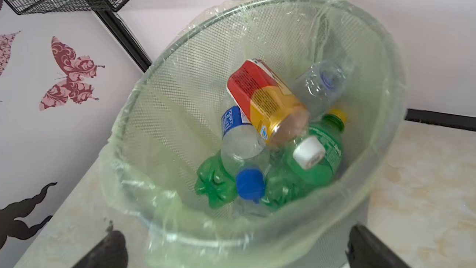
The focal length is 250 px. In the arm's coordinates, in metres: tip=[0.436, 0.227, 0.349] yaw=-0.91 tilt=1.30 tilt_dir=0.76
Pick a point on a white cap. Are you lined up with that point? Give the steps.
White cap: at (309, 152)
Going straight down, the gripper lands: below the picture
Offset right in the picture ~ 0.035 m
Offset up in the picture ~ 0.111 m
Picture right, in the arm's axes = (cos(yaw), sin(yaw)) = (cos(-0.91), sin(-0.91)) = (0.614, -0.790)
Picture up, in the arm's axes = (-sin(yaw), cos(yaw)) = (0.790, 0.614)
Move = offset right * picture right + offset up * picture up = 0.035 * (0.614, -0.790) + 0.111 * (0.790, 0.614) = (0.109, 0.041) m
Goal = tip + move = (0.436, 0.227) + (0.109, 0.041) = (0.545, 0.268) m
Length of the move = sqrt(0.109**2 + 0.041**2) = 0.116 m
Lined up (within 0.02 m)? 0.116 >= 0.02, so no
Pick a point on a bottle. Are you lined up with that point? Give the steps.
Bottle: at (318, 85)
Going straight down, the gripper lands: below the picture
Offset right in the picture ~ 0.064 m
Offset up in the picture ~ 0.177 m
Picture right, in the arm's axes = (cos(yaw), sin(yaw)) = (cos(-0.91), sin(-0.91)) = (0.614, -0.790)
Picture up, in the arm's axes = (-sin(yaw), cos(yaw)) = (0.790, 0.614)
Move = offset right * picture right + offset up * picture up = 0.064 * (0.614, -0.790) + 0.177 * (0.790, 0.614) = (0.179, 0.058) m
Goal = tip + move = (0.436, 0.227) + (0.179, 0.058) = (0.615, 0.285) m
Length of the move = sqrt(0.179**2 + 0.058**2) = 0.188 m
Lined up (within 0.02 m)? 0.188 >= 0.02, so no
